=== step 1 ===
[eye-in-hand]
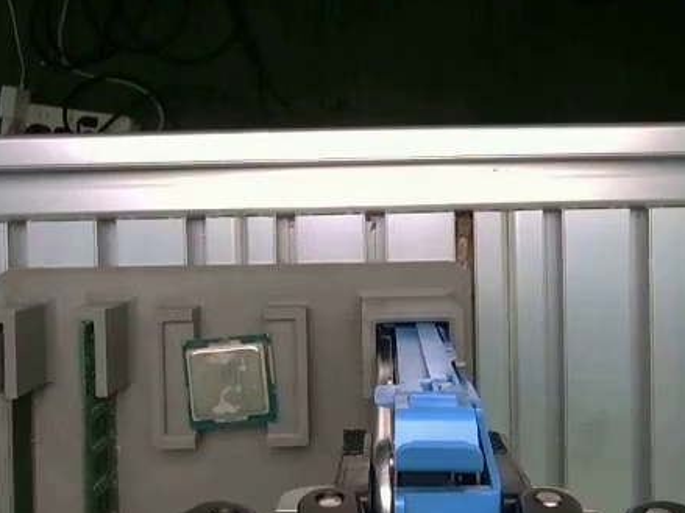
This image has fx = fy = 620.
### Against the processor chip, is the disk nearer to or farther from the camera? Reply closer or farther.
Closer

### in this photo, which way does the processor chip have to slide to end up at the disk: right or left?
Right

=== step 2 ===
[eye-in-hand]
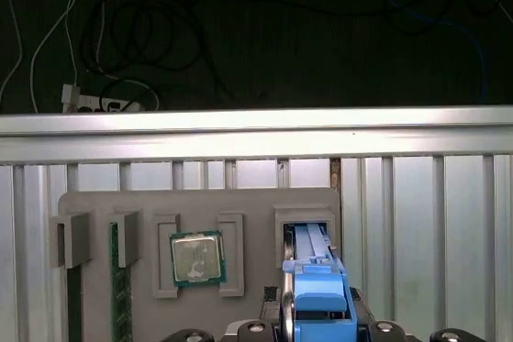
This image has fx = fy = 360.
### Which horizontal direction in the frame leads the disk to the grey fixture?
Left

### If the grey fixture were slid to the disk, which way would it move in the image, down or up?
Down

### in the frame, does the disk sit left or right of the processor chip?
Right

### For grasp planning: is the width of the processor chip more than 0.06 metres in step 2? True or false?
False

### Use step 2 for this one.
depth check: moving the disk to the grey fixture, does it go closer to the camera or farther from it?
Farther

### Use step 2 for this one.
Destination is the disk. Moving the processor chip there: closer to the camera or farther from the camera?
Closer

